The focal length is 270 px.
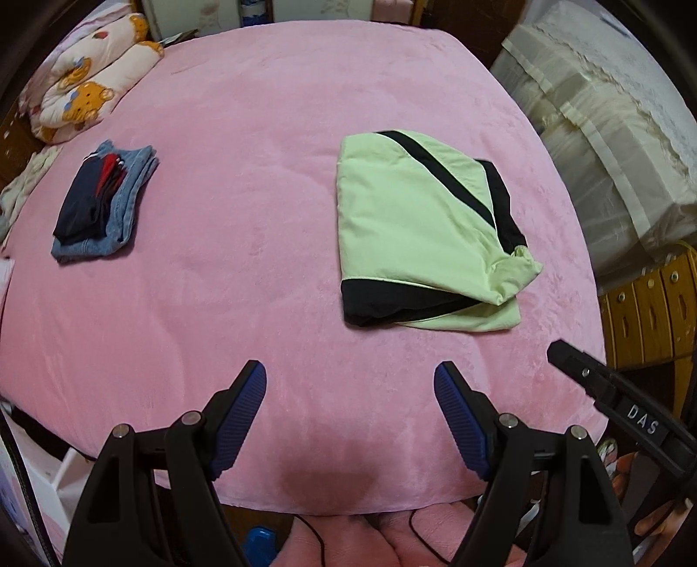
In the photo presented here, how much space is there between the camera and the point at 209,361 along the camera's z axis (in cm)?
33.2

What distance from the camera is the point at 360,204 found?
0.398 metres

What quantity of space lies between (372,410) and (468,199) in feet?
1.152

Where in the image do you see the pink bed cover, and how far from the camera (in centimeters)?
(244, 244), 38.2 centimeters

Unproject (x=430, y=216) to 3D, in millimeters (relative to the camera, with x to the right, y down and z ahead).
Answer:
(127, -121, 386)

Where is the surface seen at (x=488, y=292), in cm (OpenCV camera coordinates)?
(19.1, -0.5, 32.9)

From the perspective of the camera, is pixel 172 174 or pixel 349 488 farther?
pixel 172 174

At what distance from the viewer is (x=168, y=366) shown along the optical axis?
0.325 meters

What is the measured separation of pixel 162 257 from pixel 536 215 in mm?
708

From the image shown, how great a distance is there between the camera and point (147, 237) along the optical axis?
38.2 cm

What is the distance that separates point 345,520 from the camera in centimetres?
28.9

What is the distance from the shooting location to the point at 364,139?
16.71 inches

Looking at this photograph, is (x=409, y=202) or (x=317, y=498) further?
(x=409, y=202)

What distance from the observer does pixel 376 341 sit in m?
0.353

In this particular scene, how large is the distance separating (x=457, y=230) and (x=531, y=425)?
1.135 feet

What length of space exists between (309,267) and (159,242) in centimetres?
27.9

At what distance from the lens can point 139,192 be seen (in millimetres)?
410
